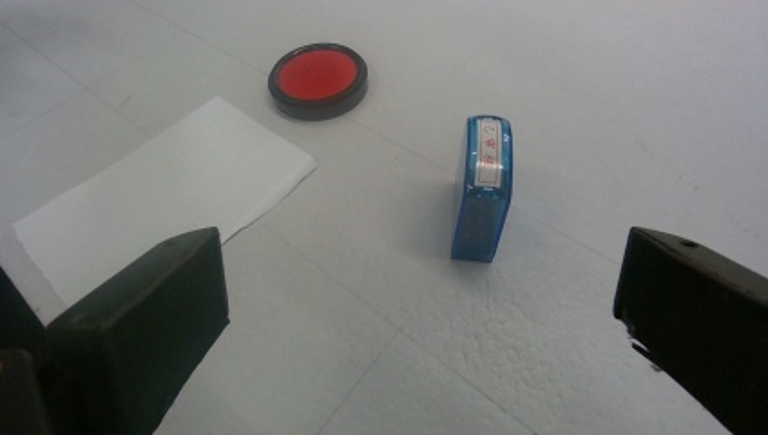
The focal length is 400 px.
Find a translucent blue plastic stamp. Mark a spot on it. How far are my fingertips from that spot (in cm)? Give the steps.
Where the fingertips would meet: pixel (414, 239), depth ≈ 11.2 cm
Translucent blue plastic stamp: pixel (484, 178), depth ≈ 15.8 cm
Forward = object depth - fingertip depth = 15.8 - 11.2 = 4.6 cm
Right of the fingertips ≈ 3.2 cm
Down from the fingertips ≈ -2.2 cm
Straight-line distance = √(forward² + right² + down²) = √(4.6² + 3.2² + (-2.2)²) = 6.0 cm
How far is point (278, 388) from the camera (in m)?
0.173
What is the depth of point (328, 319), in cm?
18.9
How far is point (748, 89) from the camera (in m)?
0.251
